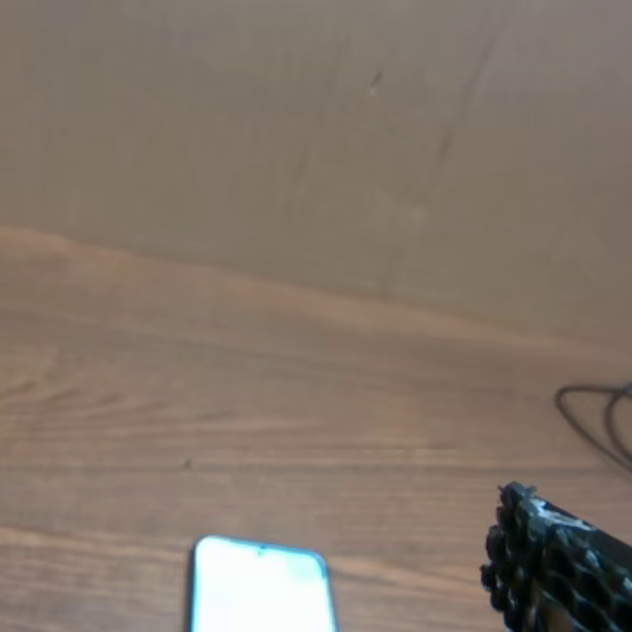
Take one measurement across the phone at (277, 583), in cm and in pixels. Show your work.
Physical size ≈ 7.9 cm
Endpoints: (192, 583), (329, 583)
Apparent size = 329 − 192 = 137 px
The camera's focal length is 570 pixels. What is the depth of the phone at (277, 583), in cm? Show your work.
Depth = focal length × physical size / apparent size = 570 × 7.9 / 137 = 32.9 cm
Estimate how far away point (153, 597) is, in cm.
28.9
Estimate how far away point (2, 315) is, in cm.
46.5
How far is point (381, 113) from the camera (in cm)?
58.5
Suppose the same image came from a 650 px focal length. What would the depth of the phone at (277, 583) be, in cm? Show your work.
Depth = focal length × physical size / apparent size = 650 × 7.9 / 137 = 37.5 cm
